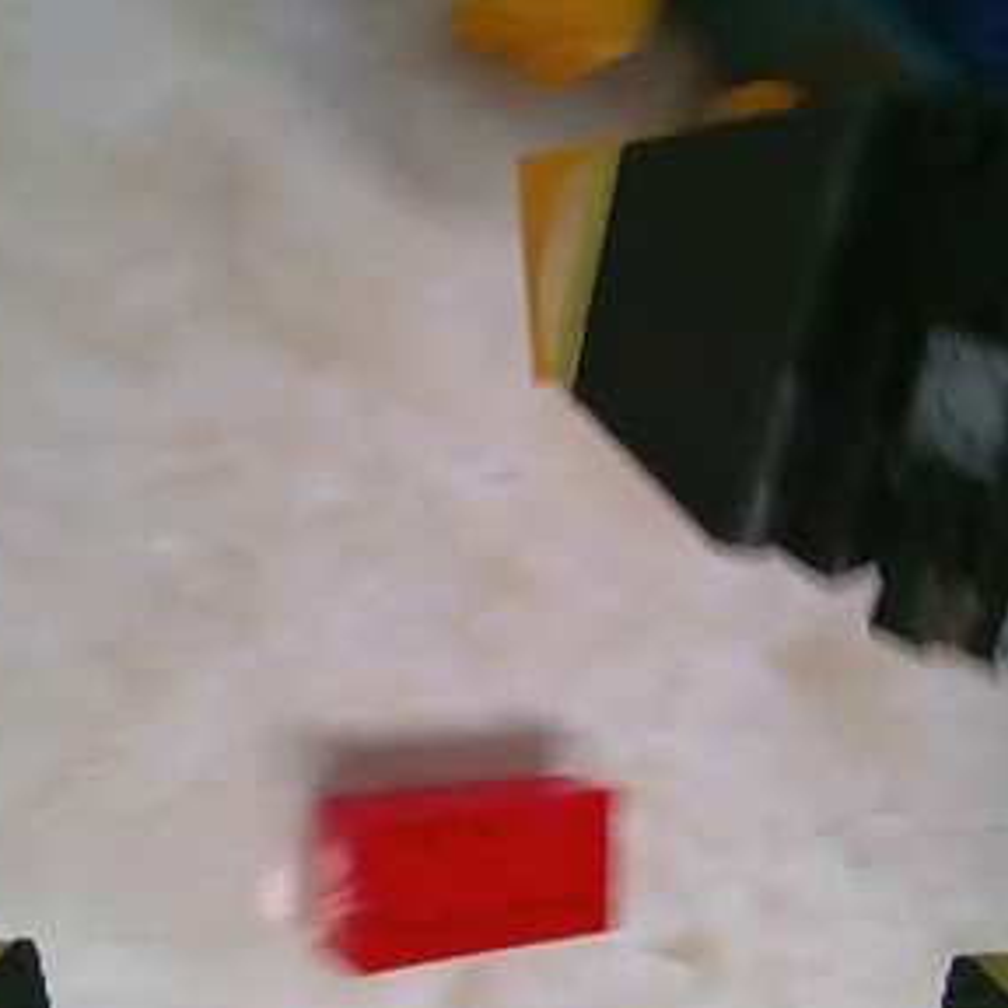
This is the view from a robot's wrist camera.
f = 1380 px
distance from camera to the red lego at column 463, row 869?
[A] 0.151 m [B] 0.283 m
[B]
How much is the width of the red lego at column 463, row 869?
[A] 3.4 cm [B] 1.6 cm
[A]
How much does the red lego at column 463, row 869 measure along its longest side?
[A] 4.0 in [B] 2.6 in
[B]
